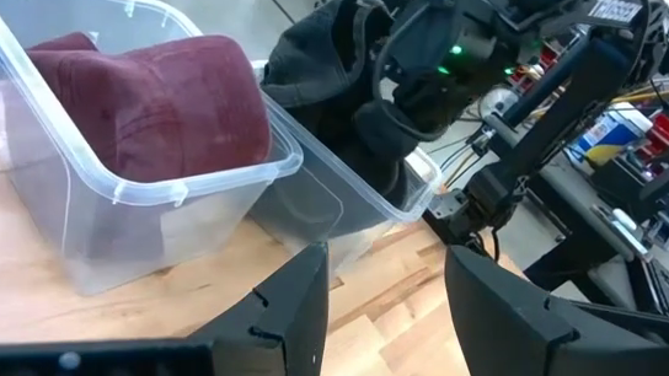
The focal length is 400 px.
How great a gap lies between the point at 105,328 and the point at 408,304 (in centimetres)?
39.3

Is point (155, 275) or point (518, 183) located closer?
point (155, 275)

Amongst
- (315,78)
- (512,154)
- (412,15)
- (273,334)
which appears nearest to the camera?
(273,334)

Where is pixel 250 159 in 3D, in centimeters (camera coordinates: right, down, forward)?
(-7.9, -2.7, 38.2)

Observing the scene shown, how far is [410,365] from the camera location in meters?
0.501

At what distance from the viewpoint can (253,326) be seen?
0.063 meters

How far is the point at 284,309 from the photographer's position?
69 millimetres

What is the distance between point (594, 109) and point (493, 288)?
0.543 metres

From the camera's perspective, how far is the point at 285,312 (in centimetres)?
6.8

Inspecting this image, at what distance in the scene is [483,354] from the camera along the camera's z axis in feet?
0.266

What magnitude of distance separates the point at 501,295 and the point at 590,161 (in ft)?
3.420

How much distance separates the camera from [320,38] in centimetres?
42.9

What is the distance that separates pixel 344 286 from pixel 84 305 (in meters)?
0.294

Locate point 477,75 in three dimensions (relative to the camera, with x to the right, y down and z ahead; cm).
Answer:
(12.4, -9.7, 33.6)

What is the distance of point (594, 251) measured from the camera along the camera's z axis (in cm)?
80.3

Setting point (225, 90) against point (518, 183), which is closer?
point (225, 90)

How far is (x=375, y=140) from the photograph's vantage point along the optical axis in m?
0.417
